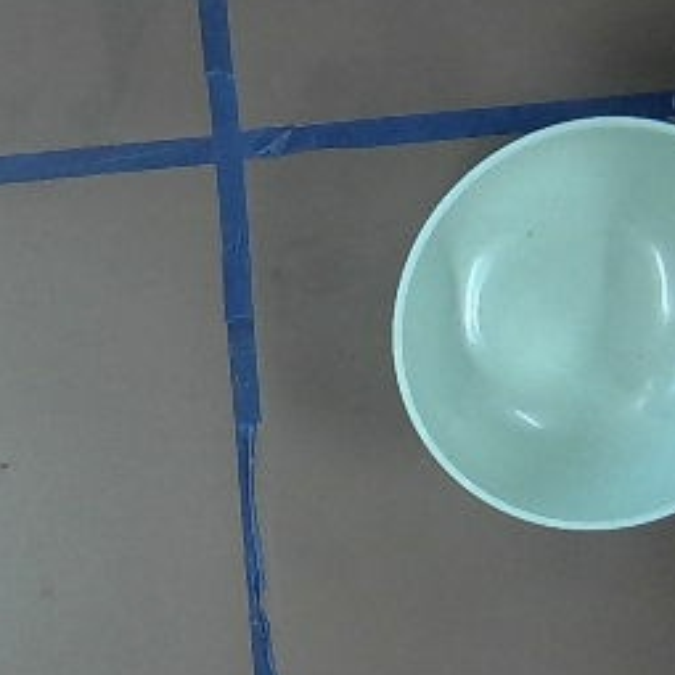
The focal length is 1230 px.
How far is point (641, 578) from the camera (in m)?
0.473
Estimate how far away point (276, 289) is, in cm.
45.1
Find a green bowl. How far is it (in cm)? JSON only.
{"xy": [599, 326], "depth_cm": 44.9}
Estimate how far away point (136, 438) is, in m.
0.462
